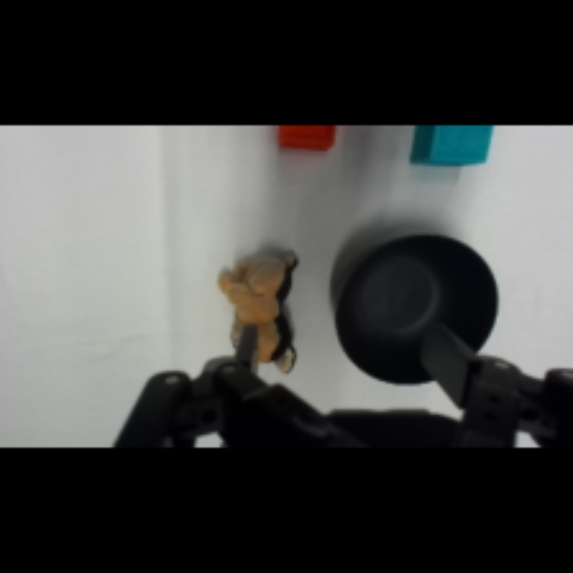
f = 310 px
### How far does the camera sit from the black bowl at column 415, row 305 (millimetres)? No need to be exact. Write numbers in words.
Three hundred ninety-six millimetres.

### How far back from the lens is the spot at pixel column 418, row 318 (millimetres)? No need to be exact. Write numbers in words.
Four hundred one millimetres.

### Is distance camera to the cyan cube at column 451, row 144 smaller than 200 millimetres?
No.

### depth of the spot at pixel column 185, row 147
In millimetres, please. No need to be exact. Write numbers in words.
Three hundred forty-nine millimetres.

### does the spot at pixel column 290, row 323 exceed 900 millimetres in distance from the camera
No.

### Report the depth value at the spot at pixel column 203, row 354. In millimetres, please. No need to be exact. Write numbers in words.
Four hundred twenty-one millimetres.

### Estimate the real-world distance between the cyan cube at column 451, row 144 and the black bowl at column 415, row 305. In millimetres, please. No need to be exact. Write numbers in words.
One hundred eighty-eight millimetres.

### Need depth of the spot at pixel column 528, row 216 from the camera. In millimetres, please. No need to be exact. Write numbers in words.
Three hundred sixty-eight millimetres.

